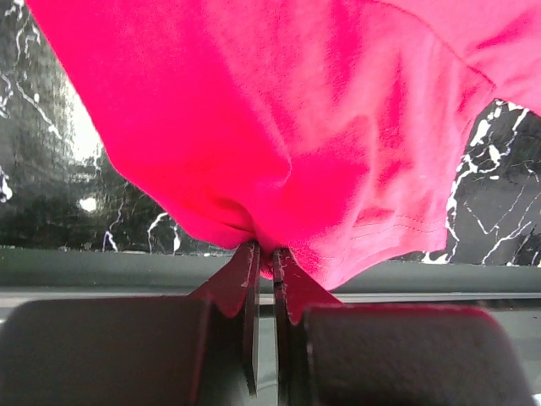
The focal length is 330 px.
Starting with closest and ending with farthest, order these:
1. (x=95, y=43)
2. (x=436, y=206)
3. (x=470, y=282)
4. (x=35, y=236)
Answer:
(x=95, y=43) → (x=35, y=236) → (x=436, y=206) → (x=470, y=282)

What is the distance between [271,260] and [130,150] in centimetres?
7.4

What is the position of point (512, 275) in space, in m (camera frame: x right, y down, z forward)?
(0.185, 0.053, 0.251)

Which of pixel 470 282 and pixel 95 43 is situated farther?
pixel 470 282

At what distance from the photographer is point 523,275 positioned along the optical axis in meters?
0.254

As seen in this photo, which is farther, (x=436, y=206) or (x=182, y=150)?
(x=436, y=206)

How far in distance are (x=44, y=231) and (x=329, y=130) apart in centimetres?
13.4

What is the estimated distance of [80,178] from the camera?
138mm

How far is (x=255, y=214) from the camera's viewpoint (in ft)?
0.446

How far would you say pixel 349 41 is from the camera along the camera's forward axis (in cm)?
13.5

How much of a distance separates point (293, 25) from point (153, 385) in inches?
5.21

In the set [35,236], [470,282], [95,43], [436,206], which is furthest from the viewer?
[470,282]

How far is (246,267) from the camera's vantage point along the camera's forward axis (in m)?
0.107

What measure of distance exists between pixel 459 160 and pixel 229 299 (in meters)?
0.155

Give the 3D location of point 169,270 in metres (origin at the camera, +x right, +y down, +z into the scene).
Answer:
(-0.053, 0.033, 0.170)

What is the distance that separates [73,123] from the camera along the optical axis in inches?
5.06

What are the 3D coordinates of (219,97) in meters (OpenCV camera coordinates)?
(-0.021, -0.044, 0.133)

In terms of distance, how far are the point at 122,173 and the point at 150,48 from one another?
0.050 metres

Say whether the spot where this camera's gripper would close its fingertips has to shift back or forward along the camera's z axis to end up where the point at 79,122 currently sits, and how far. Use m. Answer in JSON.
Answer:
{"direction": "back", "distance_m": 0.021}

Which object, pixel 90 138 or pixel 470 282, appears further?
pixel 470 282

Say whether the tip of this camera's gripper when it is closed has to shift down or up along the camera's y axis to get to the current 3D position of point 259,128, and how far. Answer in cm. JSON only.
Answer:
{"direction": "up", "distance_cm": 5.2}

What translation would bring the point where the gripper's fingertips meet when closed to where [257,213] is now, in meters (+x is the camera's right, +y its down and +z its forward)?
(-0.004, -0.016, -0.013)

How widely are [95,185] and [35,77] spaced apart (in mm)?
45

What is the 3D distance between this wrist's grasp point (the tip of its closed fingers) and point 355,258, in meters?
0.059

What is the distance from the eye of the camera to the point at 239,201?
0.450ft

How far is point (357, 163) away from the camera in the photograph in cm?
15.3

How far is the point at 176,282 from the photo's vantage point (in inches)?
6.86
